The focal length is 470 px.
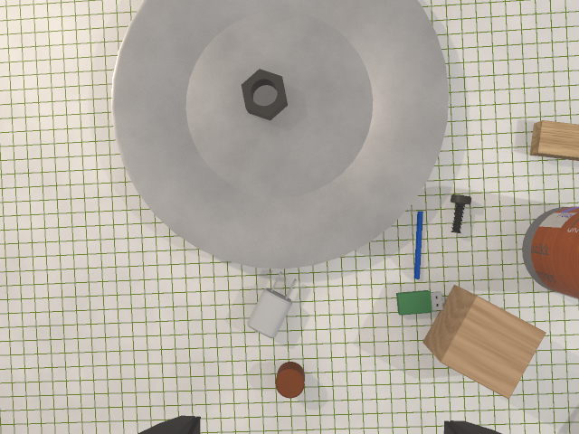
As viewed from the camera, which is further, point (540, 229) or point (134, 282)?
point (134, 282)

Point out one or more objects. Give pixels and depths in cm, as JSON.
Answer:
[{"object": "bolt", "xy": [459, 210], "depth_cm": 36.3}, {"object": "cylinder", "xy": [289, 380], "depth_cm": 35.8}, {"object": "cube", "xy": [482, 341], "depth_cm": 32.0}, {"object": "nut", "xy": [260, 81], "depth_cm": 36.2}, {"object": "plate", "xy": [298, 158], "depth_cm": 37.3}, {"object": "plug", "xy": [419, 302], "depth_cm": 36.6}]

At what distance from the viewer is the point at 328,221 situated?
365 millimetres

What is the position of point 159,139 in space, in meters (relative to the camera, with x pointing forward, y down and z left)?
(0.371, -0.061, 0.103)

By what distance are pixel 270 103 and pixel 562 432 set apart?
0.348 m

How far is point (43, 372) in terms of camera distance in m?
0.387

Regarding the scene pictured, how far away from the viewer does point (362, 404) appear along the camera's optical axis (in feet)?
1.235

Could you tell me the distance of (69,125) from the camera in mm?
385

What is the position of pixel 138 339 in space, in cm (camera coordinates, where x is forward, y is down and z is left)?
(38.4, 10.0, 12.3)

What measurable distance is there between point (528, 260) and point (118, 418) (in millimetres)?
351

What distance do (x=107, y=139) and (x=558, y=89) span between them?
0.363m

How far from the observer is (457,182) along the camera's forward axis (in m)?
0.372

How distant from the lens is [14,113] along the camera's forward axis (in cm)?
38.7

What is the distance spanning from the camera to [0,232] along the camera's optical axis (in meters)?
0.388

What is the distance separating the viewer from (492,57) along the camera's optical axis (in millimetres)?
370

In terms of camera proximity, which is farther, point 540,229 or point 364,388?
point 364,388

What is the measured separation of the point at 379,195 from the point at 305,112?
0.290 feet
